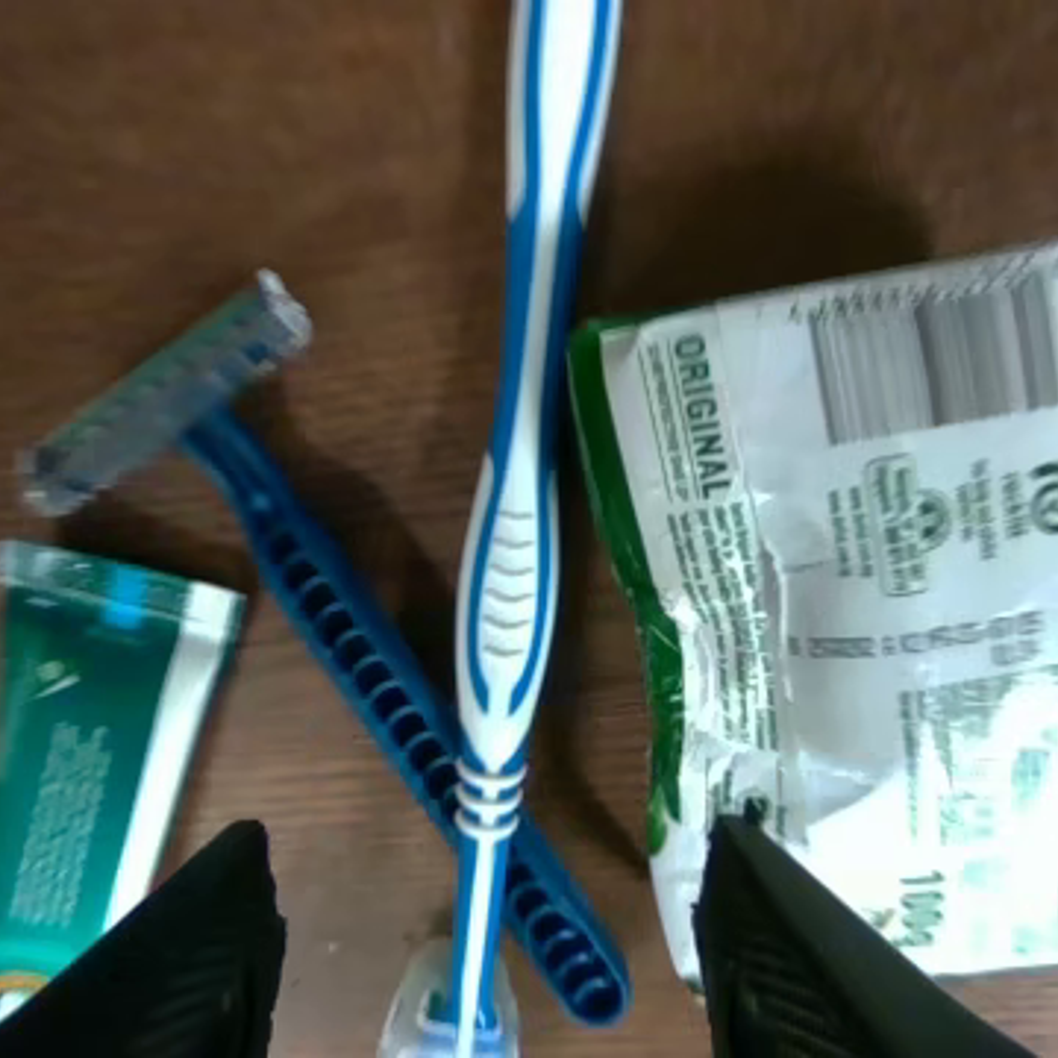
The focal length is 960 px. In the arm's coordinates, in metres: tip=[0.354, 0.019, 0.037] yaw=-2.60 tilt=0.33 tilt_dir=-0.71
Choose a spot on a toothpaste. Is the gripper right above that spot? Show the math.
Toothpaste: at (119, 630)
Where the gripper would land: (517, 750)
Gap right in the image: about -0.058 m
Gap up in the image: about 0.013 m
Image right, in the arm's axes = (cos(yaw), sin(yaw)) = (cos(-2.60), sin(-2.60)) = (-0.857, -0.516)
Image up, in the arm's axes = (-sin(yaw), cos(yaw)) = (0.516, -0.857)
Move = gap right * image right + gap up * image up = -0.058 * (-0.857, -0.516) + 0.013 * (0.516, -0.857) = (0.056, 0.019) m
Target = tip + move = (0.354, 0.019) + (0.056, 0.019) = (0.410, 0.038) m
Distance to move = sqrt(0.056^2 + 0.019^2) = 0.059 m
Lined up (within 0.02 m)? 0.059 >= 0.02, so no
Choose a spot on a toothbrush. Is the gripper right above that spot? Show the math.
Toothbrush: at (562, 45)
Where the gripper would land: (517, 750)
Gap right in the image: about 0.004 m
Gap up in the image: about 0.091 m
Image right, in the arm's axes = (cos(yaw), sin(yaw)) = (cos(-2.60), sin(-2.60)) = (-0.857, -0.516)
Image up, in the arm's axes = (-sin(yaw), cos(yaw)) = (0.516, -0.857)
Move = gap right * image right + gap up * image up = 0.004 * (-0.857, -0.516) + 0.091 * (0.516, -0.857) = (0.044, -0.080) m
Target = tip + move = (0.354, 0.019) + (0.044, -0.080) = (0.398, -0.061) m
Distance to move = sqrt(0.044^2 + (-0.080)^2) = 0.091 m
Lined up (within 0.02 m)? 0.091 >= 0.02, so no
